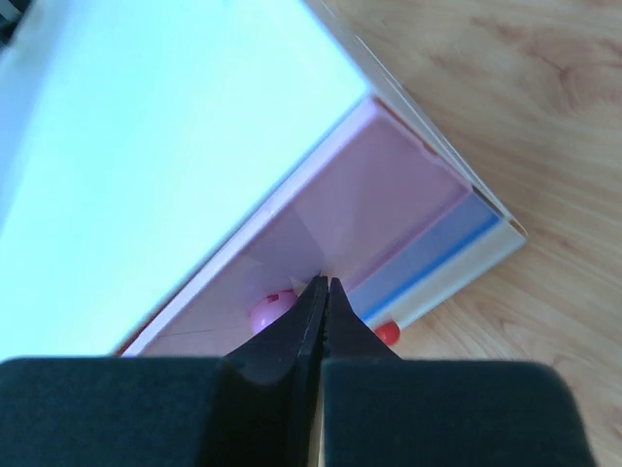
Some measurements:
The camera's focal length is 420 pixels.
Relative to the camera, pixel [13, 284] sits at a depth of 184 mm.
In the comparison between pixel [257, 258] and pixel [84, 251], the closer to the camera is pixel [257, 258].
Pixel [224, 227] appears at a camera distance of 119 mm.
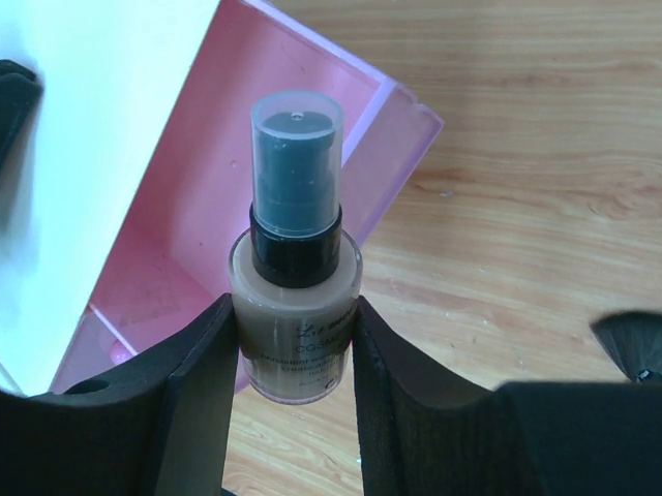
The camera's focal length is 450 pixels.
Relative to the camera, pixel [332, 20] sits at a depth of 381 mm.
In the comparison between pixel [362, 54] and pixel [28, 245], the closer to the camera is pixel [28, 245].
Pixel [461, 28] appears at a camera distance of 341 mm.
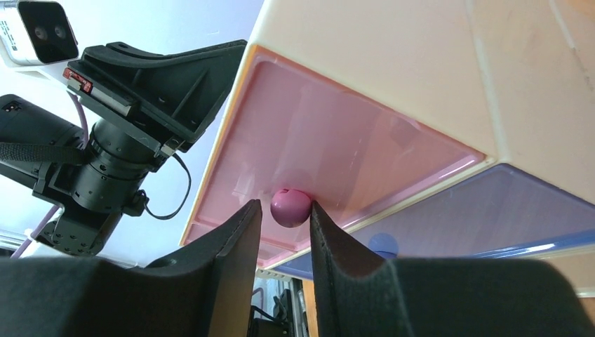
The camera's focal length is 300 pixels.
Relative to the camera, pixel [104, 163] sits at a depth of 264 mm.
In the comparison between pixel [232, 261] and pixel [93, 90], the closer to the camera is pixel [232, 261].
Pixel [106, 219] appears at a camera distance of 303 mm.
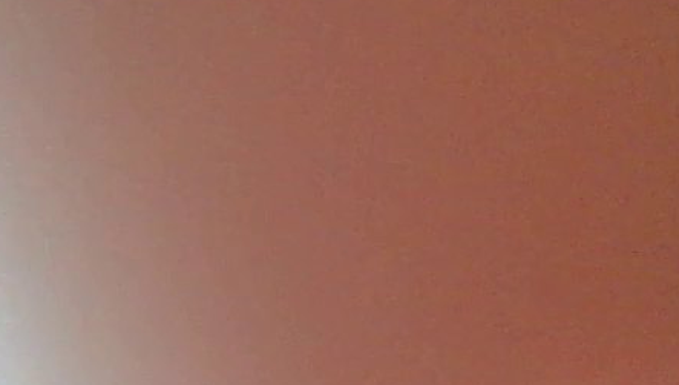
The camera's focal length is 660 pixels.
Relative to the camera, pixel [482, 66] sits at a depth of 17 mm.
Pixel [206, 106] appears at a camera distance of 18 mm.
